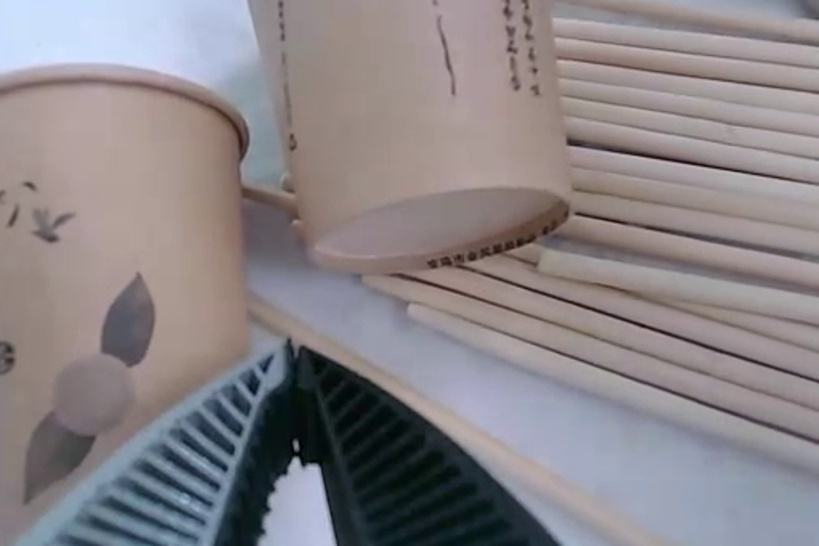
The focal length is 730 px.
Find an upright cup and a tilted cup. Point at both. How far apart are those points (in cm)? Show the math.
Upright cup: pixel (65, 272), depth ≈ 12.7 cm
Tilted cup: pixel (403, 48), depth ≈ 11.9 cm
Offset in the image plane ≈ 6.9 cm
Depth offset = 12.7 - 11.9 = 0.8 cm
Total distance = √(offset in the image plane² + depth offset²) = √(6.9² + 0.8²) = 6.9 cm
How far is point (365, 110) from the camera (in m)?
0.12
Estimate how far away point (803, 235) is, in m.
0.15
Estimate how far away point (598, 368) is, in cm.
15.1
